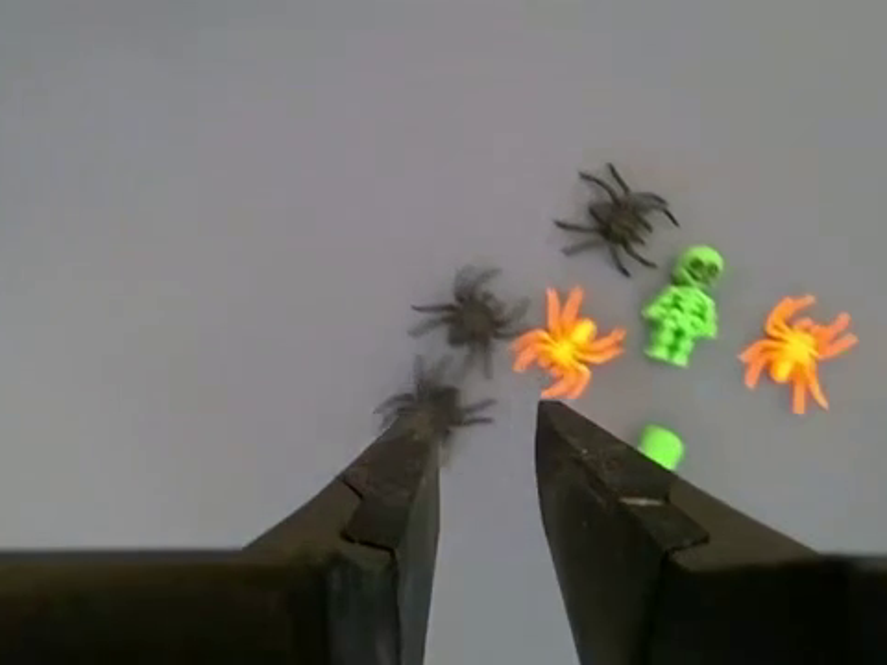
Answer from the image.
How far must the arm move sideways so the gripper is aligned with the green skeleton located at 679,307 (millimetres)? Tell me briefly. It comes to 61 millimetres to the right.
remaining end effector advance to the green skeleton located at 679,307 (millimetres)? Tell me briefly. 69 millimetres or so.
